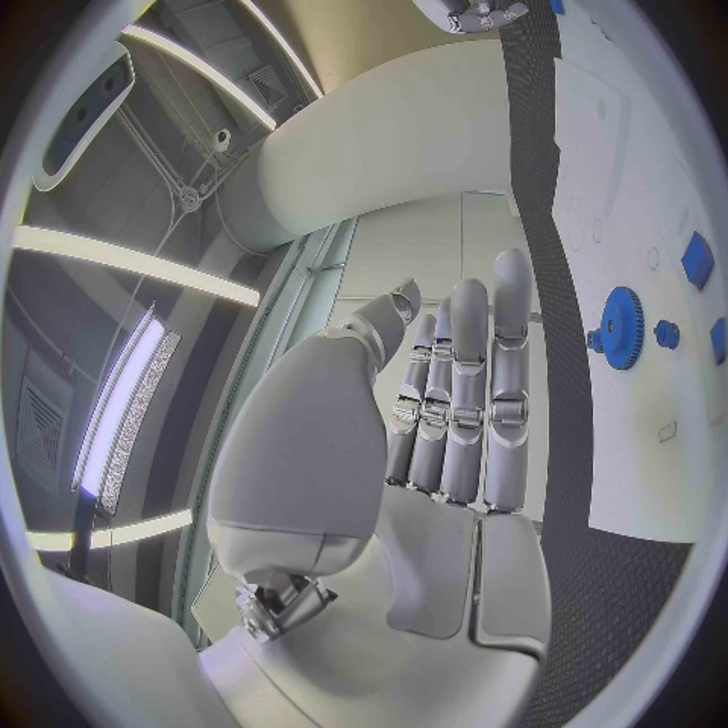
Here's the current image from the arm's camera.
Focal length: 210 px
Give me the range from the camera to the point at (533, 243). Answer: Maybe 32.1 centimeters.
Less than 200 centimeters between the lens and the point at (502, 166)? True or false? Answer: True.
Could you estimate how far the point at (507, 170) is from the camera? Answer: I'd say 78.3 centimeters.
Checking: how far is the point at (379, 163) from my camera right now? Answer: Looks like 100.4 centimeters.
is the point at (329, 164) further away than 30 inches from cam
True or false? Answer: True.
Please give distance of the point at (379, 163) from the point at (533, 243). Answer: Best guess: 105.5 centimeters.
